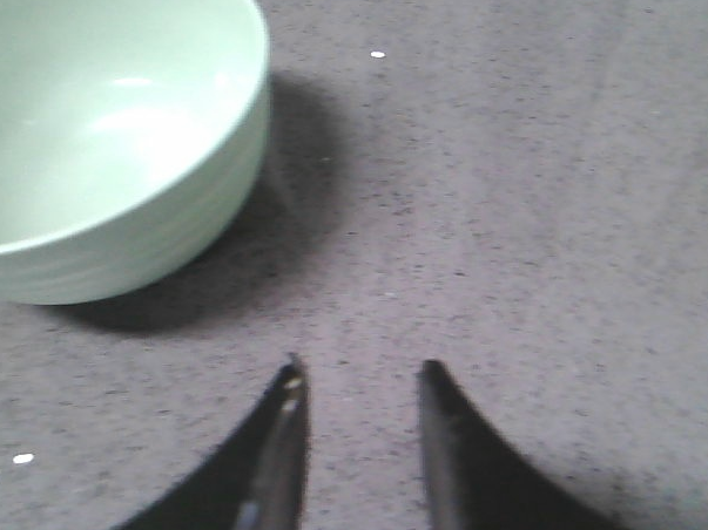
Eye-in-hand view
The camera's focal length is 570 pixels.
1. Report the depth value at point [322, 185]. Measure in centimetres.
Around 32 centimetres.
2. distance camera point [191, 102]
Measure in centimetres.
About 32 centimetres from the camera.
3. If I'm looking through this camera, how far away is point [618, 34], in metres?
That's 0.38 metres.
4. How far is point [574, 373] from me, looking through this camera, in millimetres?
253 millimetres from the camera.
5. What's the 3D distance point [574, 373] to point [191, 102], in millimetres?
I get 243 millimetres.
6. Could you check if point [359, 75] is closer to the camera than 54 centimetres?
yes
